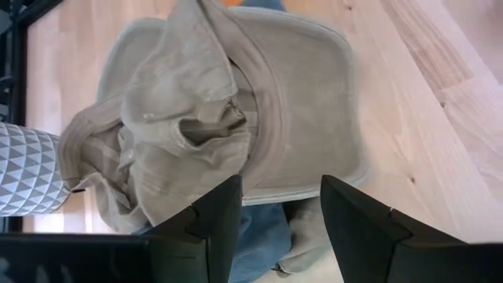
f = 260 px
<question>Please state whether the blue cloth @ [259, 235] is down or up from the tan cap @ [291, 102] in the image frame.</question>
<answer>down</answer>
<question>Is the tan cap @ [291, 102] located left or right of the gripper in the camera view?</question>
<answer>right</answer>
